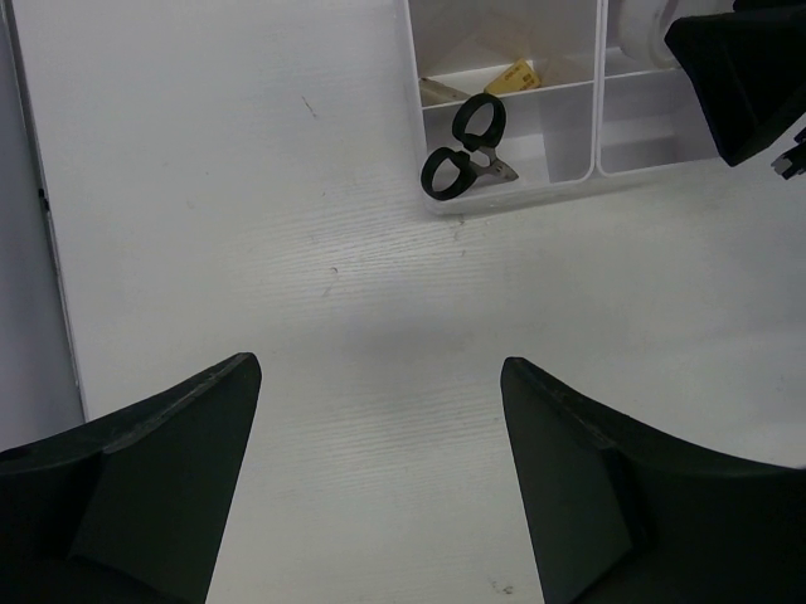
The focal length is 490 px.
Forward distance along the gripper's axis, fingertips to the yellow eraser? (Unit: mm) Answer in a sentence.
The yellow eraser is 247 millimetres ahead.
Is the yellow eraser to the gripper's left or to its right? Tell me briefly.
Right, judging by the image.
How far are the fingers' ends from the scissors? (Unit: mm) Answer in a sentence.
That's about 167 millimetres.
